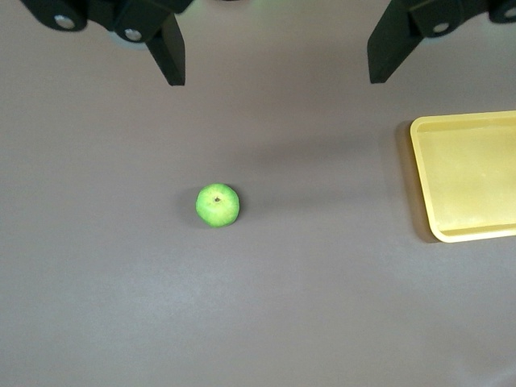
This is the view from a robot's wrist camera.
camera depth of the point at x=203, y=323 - 55.3 centimetres
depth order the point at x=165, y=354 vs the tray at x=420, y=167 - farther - The tray at x=420, y=167
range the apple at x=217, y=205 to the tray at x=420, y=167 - 41.4 centimetres
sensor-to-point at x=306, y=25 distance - 69.8 centimetres
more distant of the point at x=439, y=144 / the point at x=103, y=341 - The point at x=439, y=144
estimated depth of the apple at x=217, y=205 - 53.1 centimetres
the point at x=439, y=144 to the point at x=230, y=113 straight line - 45.2 centimetres
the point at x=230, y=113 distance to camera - 63.8 centimetres
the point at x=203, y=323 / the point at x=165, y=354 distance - 8.2 centimetres
